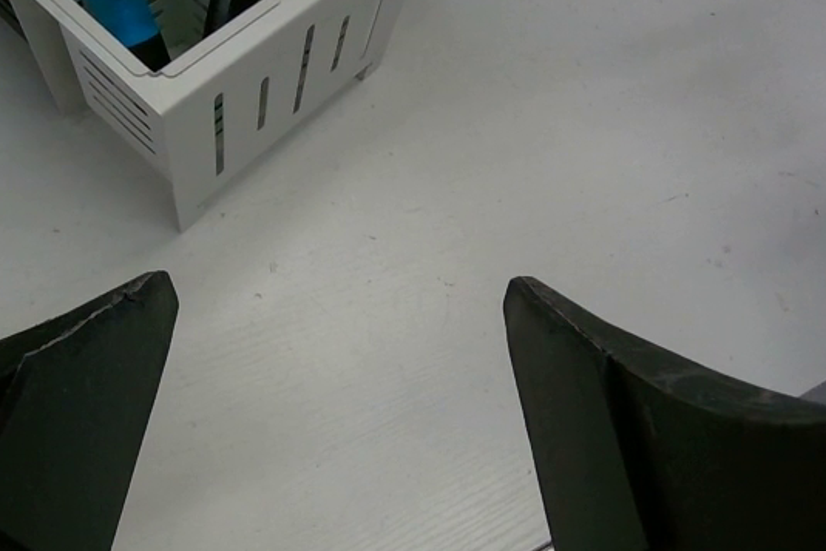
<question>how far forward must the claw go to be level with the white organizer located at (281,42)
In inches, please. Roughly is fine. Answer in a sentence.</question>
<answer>The remaining forward travel before the fingers are even with the white organizer located at (281,42) is 7 inches.</answer>
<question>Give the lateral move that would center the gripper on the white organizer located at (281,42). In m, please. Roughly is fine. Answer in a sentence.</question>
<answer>I need to move sideways to line up with the white organizer located at (281,42), and the move is 0.03 metres to the left.</answer>
